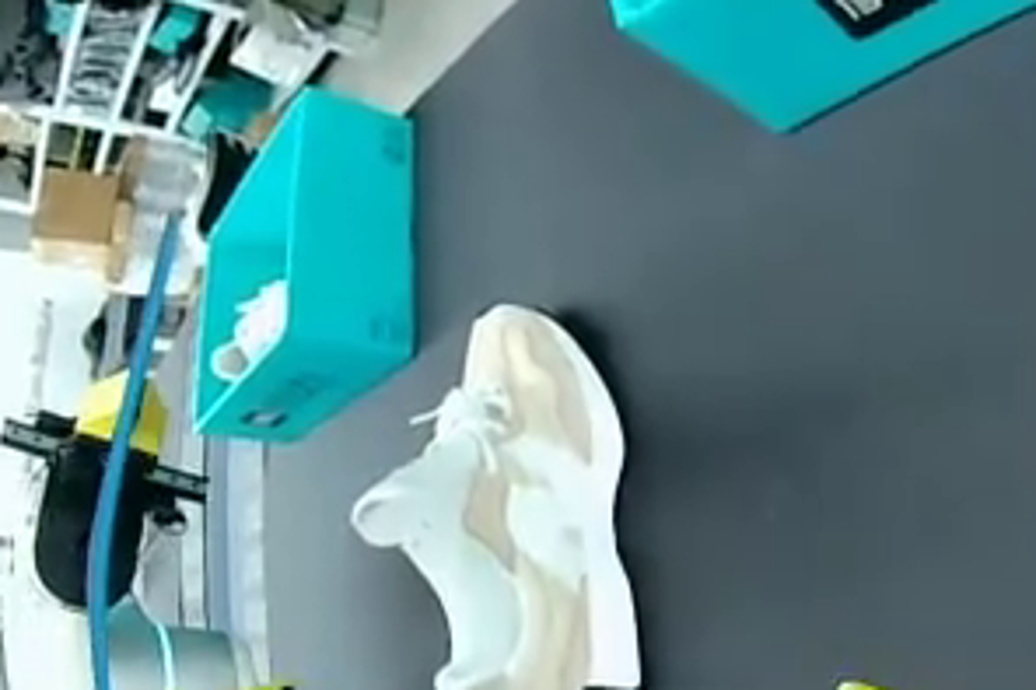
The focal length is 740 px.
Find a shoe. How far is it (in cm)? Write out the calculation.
Position in the image: (516, 516)
Endpoints: (351, 525), (613, 505)
Size in pixels = sqrt((613 - 351)^2 + (525 - 505)^2) = 263 px
Physical size: about 16.6 cm
Distance = focal length * physical size / size in pixels = 740 * 16.6 / 263 = 46.7 cm
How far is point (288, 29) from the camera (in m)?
2.921
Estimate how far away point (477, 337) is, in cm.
52.0
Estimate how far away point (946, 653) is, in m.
0.309
